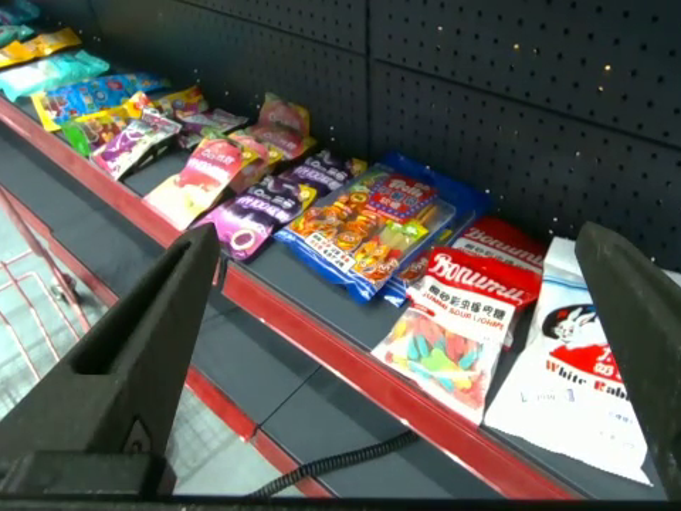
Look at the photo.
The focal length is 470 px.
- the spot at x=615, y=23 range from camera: 44 cm
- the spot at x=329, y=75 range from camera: 73 cm
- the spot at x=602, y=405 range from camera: 41 cm
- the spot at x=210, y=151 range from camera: 74 cm
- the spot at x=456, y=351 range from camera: 47 cm
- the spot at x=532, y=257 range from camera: 57 cm
